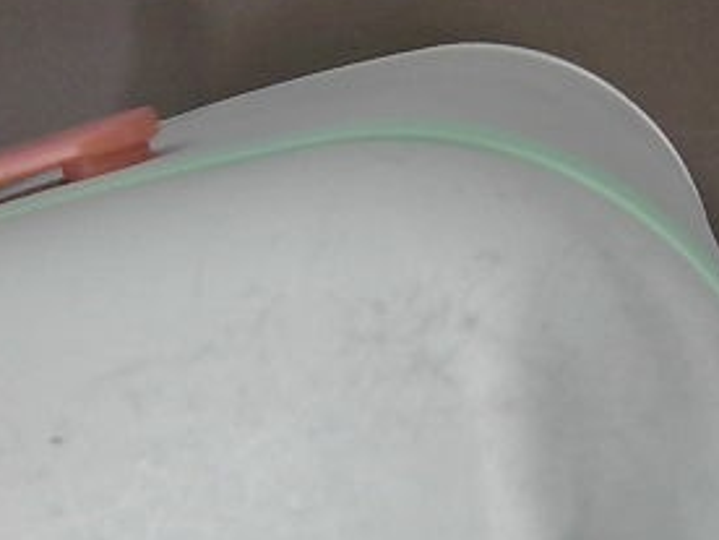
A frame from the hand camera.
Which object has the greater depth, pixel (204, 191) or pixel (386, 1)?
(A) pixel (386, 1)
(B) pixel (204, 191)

A

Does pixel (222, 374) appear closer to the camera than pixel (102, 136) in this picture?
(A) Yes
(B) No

A

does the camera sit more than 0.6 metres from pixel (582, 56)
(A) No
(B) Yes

A

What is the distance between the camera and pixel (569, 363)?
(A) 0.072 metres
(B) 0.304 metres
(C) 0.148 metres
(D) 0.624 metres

C

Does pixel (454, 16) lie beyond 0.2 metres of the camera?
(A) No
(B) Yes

B

